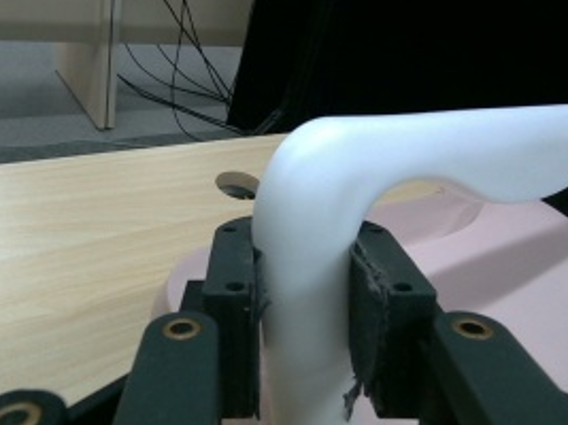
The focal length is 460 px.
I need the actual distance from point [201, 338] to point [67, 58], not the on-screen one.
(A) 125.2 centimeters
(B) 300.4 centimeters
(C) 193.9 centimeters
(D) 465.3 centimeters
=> (C) 193.9 centimeters
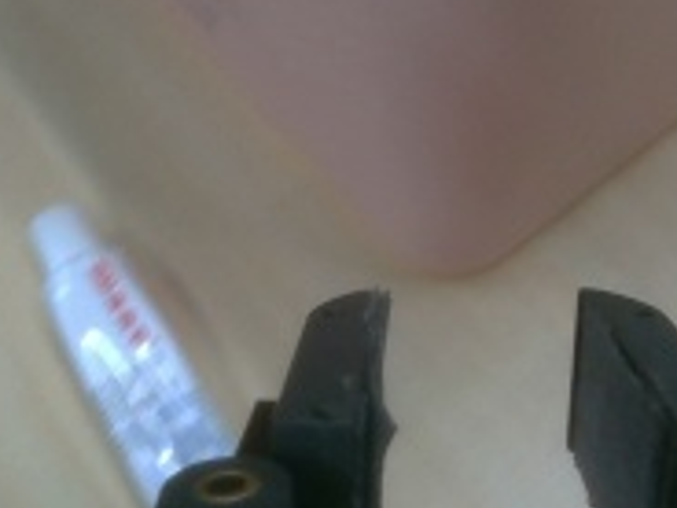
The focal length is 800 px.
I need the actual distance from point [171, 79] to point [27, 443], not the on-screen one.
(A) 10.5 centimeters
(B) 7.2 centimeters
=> (A) 10.5 centimeters
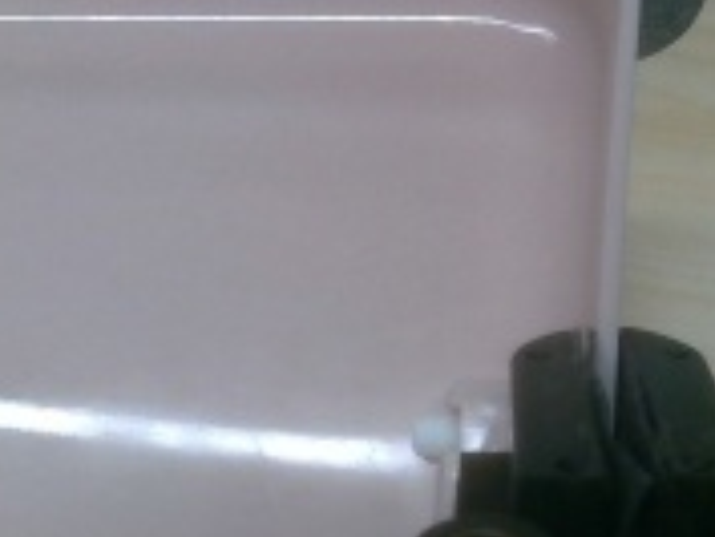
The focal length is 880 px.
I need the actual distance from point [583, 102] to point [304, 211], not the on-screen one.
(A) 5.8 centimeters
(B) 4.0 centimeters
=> (A) 5.8 centimeters
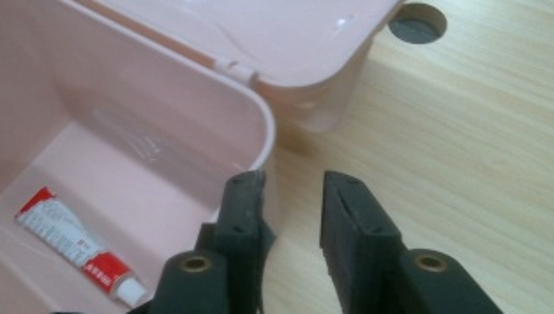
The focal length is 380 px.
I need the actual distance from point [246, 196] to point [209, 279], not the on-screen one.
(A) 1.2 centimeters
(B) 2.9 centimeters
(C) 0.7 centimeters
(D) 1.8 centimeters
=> (B) 2.9 centimeters
